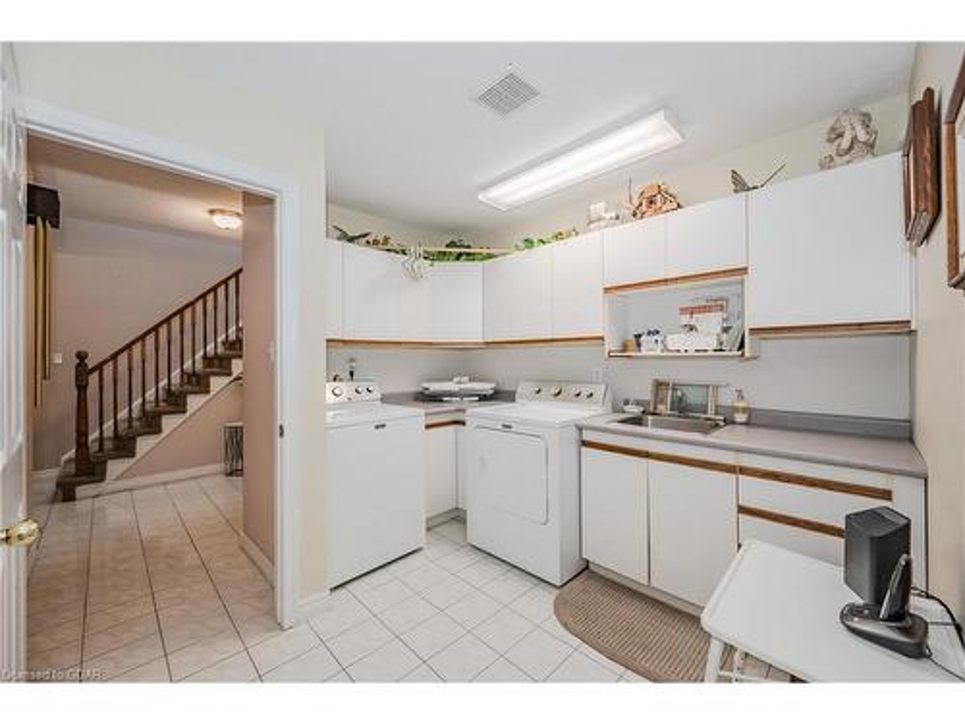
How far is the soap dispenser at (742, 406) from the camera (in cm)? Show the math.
Edges: (741, 388), (740, 424)
True span: about 20.5 cm
Apparent span = sqrt((741 - 740)^2 + (424 - 388)^2) = 36 px
Focal length: about 390 px
Distance = focal length * true span / apparent span = 390 * 20.5 / 36 = 222.1 cm
